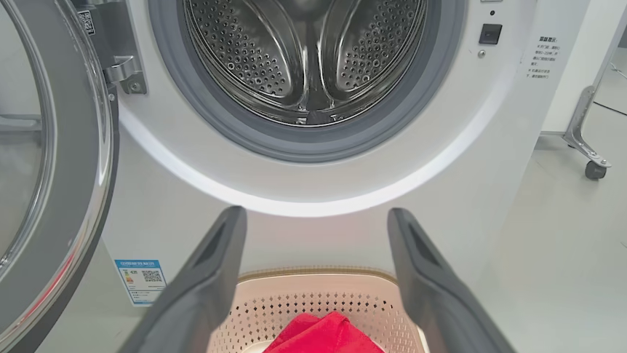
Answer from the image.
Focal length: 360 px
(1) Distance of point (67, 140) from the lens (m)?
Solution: I'd say 0.263 metres.
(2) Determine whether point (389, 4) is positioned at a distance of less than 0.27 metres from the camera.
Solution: No
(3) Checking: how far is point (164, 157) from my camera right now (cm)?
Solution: Around 42.5 centimetres.
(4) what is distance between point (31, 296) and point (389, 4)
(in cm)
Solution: roughly 68.0 centimetres
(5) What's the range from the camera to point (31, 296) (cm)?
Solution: Maybe 21.4 centimetres.
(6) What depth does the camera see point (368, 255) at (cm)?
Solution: Around 52.7 centimetres.
